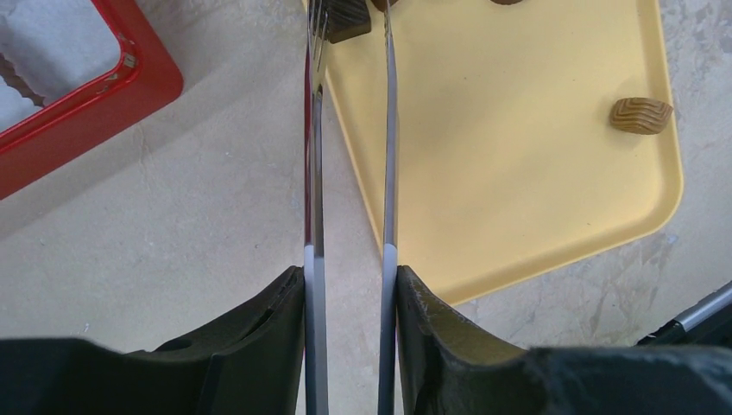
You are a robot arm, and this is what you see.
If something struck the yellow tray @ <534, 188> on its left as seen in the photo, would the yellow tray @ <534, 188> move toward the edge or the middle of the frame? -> The edge
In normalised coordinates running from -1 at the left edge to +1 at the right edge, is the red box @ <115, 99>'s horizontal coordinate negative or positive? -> Negative
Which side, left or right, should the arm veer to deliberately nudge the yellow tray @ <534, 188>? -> Right
